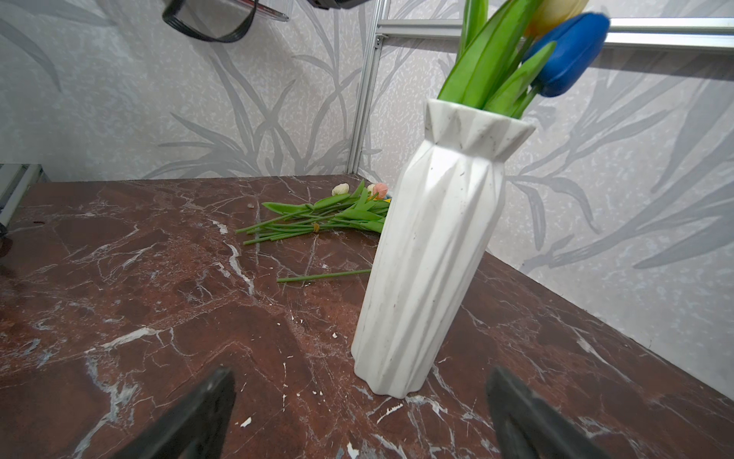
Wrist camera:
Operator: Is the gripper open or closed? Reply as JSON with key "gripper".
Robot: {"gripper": "open"}
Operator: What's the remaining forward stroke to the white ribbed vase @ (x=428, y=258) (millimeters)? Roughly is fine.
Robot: about 93 millimetres
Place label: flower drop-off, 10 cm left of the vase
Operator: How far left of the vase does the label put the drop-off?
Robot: 10 cm
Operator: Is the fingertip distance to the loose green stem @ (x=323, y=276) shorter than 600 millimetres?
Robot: yep
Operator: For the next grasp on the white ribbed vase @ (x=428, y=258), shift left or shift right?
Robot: right
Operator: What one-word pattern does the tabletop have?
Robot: Marbled
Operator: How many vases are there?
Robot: Just one
